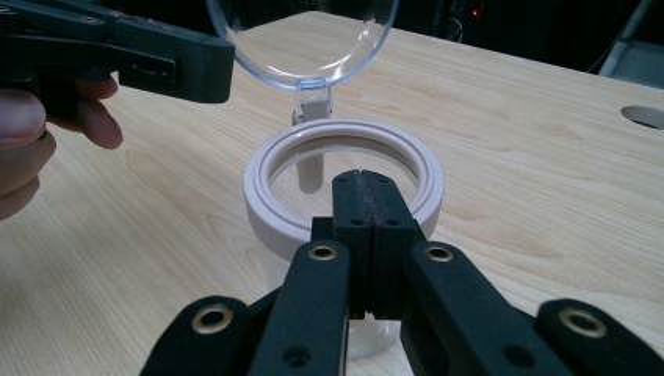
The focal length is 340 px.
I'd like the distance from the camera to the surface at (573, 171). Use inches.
~11.0 inches
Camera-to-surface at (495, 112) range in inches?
~14.0 inches
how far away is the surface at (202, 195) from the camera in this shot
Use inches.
~10.3 inches
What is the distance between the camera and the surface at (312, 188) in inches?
~6.9 inches
